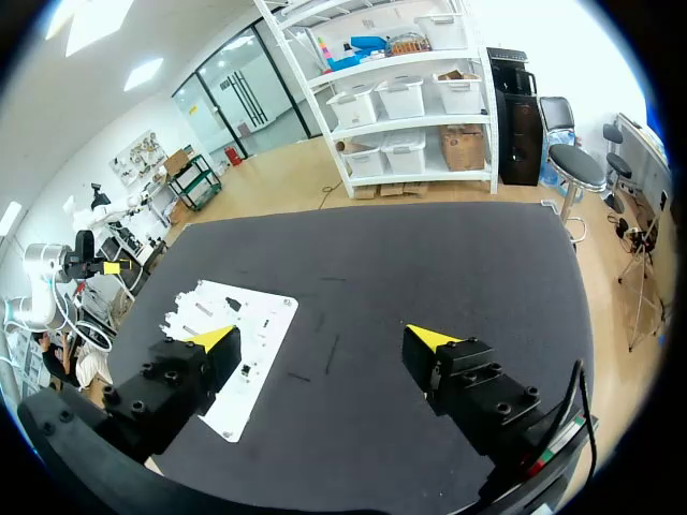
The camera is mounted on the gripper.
Would you say the spot at pixel (394, 116) sits under 200 cm away from the camera? Reply YES or NO. -> YES.
Can you tell how far the spot at pixel (449, 161) is from the camera? Round it. -> 121 cm.
The spot at pixel (408, 409) or the spot at pixel (224, 161): which one is farther away from the camera? -> The spot at pixel (224, 161).
How much distance separates the camera from the spot at pixel (306, 136)? Round it. -> 300 cm.
How far does the camera sit from the spot at pixel (194, 160)? Round it. -> 273 cm.
Give the depth of the spot at pixel (252, 148) relative to the camera. Round it. -> 331 cm.
Please compute the straight-line distance between the spot at pixel (224, 161) and the spot at pixel (408, 409). Round it. -> 426 cm.
